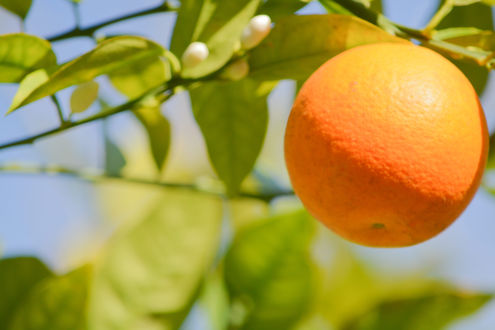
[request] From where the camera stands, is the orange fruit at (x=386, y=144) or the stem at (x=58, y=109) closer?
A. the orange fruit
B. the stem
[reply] A
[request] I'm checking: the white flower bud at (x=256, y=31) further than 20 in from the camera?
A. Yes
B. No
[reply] B
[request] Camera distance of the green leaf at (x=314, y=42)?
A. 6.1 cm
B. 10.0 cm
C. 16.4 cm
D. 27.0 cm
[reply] D
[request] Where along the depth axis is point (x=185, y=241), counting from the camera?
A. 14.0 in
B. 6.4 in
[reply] A
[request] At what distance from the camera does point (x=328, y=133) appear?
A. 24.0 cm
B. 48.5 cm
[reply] A
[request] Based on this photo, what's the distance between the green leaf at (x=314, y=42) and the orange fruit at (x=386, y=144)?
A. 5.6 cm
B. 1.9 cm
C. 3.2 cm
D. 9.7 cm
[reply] A
